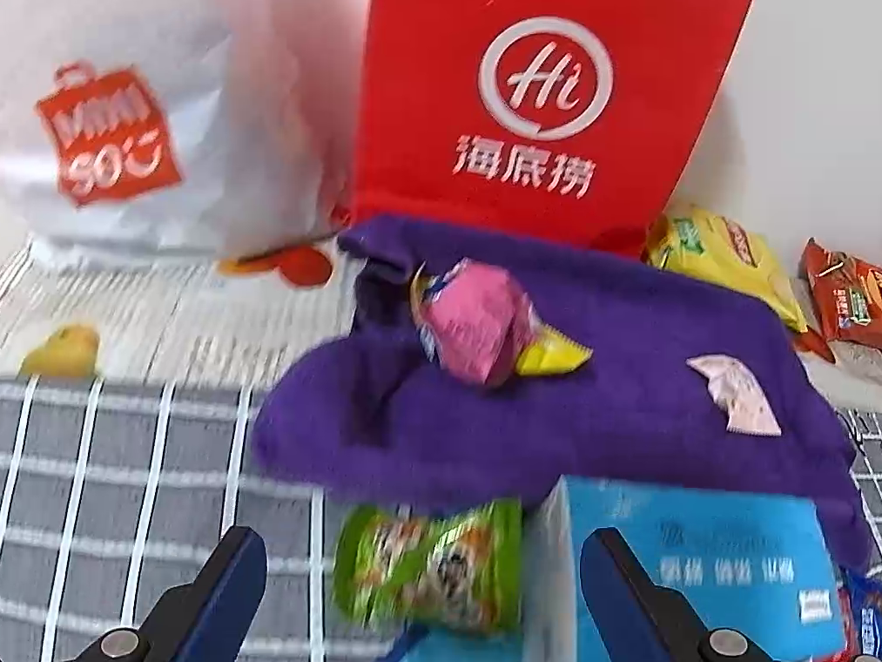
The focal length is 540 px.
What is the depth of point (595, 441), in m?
0.296
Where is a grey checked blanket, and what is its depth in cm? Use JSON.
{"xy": [29, 516], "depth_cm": 20.7}
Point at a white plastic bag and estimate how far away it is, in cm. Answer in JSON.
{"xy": [130, 103], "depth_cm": 23.6}
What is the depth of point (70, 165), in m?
0.260
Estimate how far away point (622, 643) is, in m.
0.084
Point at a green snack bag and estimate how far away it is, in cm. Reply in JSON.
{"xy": [400, 567], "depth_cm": 19.4}
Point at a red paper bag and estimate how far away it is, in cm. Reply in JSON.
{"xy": [546, 52], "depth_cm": 26.7}
